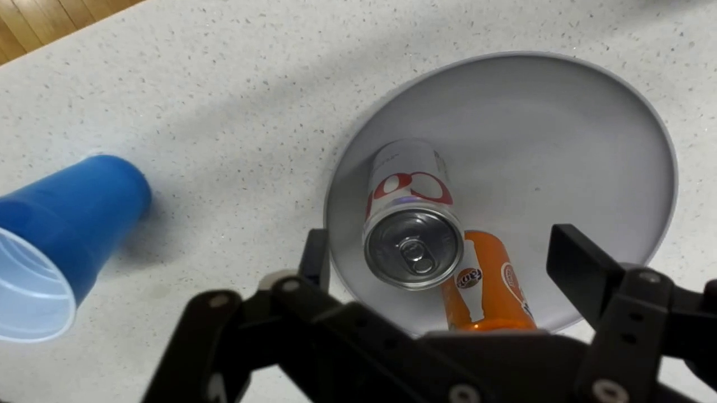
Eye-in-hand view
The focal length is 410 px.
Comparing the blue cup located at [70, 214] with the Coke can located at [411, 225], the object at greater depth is the blue cup.
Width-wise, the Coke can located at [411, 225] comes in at 0.05 metres.
